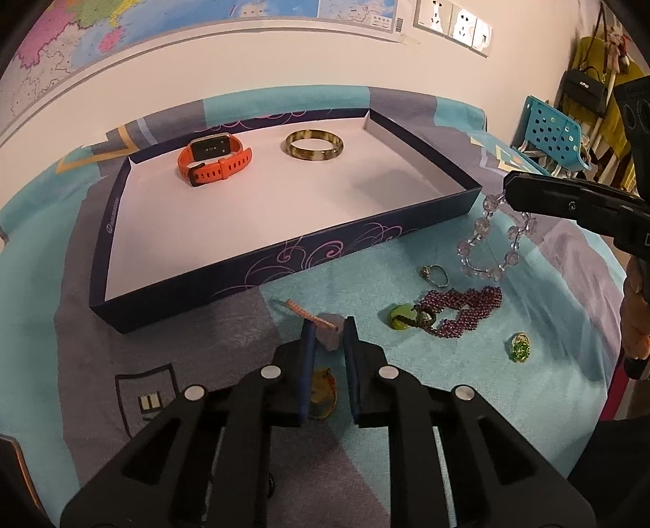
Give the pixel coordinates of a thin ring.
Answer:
(434, 273)

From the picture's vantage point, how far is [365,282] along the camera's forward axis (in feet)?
0.496

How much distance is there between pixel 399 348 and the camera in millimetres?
126

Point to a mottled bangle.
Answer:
[314, 144]

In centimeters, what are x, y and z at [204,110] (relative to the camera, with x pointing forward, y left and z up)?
(24.9, 15.8, 19.4)

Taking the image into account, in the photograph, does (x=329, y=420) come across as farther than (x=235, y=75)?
No

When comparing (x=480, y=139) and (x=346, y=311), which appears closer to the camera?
(x=346, y=311)

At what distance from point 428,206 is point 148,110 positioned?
0.352 metres

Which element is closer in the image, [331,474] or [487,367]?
[331,474]

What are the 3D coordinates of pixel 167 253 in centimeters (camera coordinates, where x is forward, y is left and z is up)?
(14.6, 10.9, 0.6)

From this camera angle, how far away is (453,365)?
121mm

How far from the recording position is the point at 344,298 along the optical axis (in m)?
0.143

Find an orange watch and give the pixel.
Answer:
[215, 162]

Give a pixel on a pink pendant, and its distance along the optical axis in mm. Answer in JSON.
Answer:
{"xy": [330, 336], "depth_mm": 122}

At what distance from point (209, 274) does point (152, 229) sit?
0.094 metres

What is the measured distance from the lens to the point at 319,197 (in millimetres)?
195

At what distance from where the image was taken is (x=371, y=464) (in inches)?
3.41

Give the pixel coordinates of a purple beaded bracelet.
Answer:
[462, 308]

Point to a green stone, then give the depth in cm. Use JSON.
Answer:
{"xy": [403, 317], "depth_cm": 12.5}

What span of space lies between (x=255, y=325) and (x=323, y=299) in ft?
0.133

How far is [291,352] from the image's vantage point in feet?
0.301

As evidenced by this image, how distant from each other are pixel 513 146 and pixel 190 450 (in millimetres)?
1045
